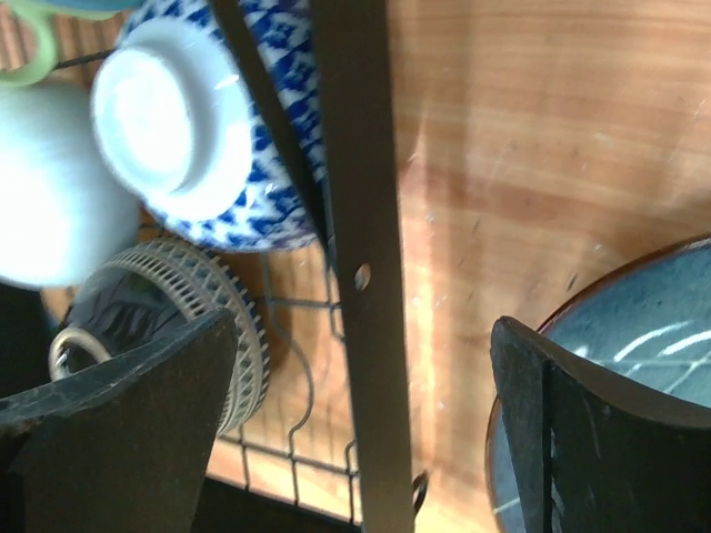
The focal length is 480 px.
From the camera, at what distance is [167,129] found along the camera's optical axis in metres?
0.161

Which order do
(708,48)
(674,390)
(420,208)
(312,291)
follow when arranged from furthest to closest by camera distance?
1. (312,291)
2. (420,208)
3. (674,390)
4. (708,48)

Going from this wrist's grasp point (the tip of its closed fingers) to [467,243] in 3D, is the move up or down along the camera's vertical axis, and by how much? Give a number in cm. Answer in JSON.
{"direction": "up", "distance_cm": 2.7}

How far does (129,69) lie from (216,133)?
0.119 feet

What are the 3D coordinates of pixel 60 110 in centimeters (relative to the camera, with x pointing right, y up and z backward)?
(-14.4, 7.7, -23.9)

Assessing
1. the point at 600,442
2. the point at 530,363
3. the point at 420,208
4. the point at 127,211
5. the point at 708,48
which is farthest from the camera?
the point at 127,211

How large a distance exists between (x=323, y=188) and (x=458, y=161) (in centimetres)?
6.9

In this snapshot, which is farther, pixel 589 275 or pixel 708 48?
pixel 589 275

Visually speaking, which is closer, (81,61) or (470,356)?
(470,356)

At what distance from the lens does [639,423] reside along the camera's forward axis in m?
0.061

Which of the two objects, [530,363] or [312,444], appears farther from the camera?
[312,444]

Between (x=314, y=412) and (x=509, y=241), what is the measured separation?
0.137 metres

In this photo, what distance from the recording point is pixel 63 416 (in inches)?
2.85

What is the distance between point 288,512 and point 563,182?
22.1cm

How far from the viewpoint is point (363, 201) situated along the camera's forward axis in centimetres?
16.4

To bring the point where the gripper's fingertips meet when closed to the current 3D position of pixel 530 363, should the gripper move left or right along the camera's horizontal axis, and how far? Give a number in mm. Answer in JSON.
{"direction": "right", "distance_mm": 37}

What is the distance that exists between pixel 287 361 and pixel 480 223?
0.407 feet

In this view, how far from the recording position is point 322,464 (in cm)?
26.2

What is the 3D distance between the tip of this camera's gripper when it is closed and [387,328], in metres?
0.036

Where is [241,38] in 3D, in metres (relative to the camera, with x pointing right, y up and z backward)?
(-0.030, 0.060, -0.125)

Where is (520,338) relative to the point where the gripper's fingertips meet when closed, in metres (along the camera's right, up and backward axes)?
(0.038, 0.000, 0.036)

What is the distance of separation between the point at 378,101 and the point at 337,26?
3.1cm

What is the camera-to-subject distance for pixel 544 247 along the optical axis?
18.7cm

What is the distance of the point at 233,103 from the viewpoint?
0.153 m

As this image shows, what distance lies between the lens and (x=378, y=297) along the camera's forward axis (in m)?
0.176

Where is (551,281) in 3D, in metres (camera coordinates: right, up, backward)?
(0.080, -0.006, -0.189)

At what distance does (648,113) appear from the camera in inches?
6.18
